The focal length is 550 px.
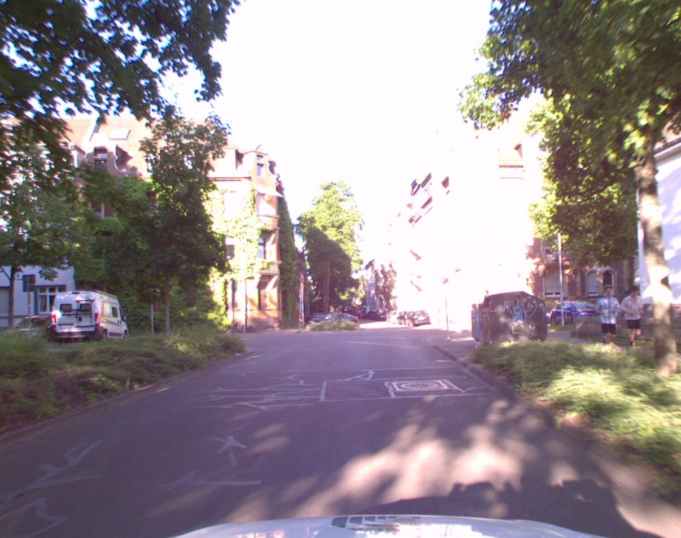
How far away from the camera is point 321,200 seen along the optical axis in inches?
2641

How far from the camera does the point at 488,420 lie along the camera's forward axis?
7.11 m

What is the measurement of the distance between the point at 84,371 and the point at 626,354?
952 centimetres

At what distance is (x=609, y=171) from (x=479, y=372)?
15.9 feet

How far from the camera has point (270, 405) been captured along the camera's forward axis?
8956mm

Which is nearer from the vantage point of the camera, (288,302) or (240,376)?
(240,376)

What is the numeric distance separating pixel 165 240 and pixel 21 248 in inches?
658

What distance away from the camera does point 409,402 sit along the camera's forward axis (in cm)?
887

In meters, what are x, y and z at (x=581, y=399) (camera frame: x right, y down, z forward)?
(3.04, 1.63, 6.65)

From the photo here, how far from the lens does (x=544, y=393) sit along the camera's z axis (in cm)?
805

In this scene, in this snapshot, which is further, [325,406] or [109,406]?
[109,406]

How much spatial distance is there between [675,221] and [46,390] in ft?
65.5

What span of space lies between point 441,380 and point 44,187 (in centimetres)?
803

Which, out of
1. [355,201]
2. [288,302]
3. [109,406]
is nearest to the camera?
[109,406]

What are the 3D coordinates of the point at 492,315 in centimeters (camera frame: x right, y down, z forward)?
(436, 131, 1535)

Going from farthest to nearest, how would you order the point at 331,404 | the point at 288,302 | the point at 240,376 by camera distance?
1. the point at 288,302
2. the point at 240,376
3. the point at 331,404

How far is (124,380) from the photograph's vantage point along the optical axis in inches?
436

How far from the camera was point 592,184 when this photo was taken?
411 inches

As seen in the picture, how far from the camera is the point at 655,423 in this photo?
5093 millimetres

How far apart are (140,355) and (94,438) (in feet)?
18.5

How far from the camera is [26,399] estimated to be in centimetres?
804

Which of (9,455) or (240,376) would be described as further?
(240,376)

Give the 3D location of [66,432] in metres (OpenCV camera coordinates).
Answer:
(-3.78, 2.25, 7.66)
